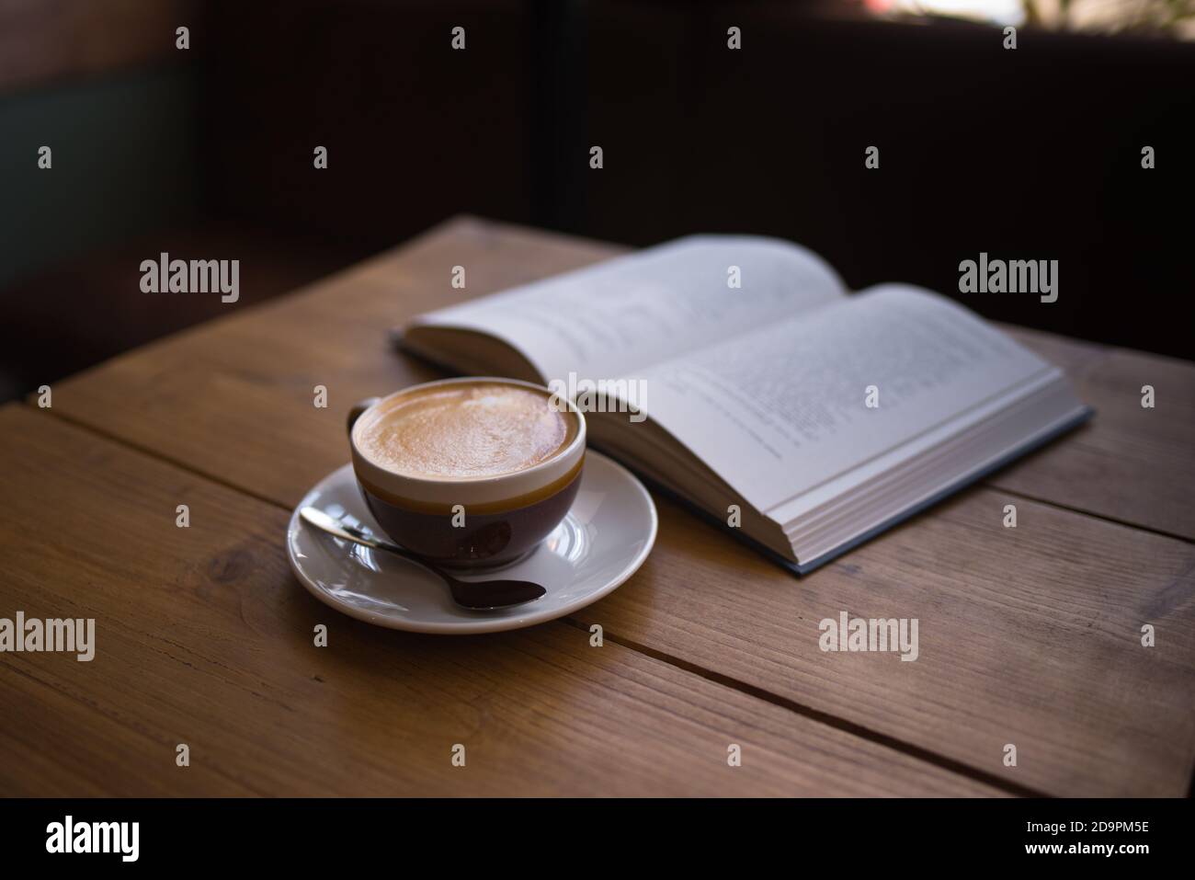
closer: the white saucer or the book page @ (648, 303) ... the white saucer
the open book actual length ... 13 inches
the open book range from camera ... 29 inches
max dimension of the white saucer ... 6 inches
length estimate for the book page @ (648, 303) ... 9 inches
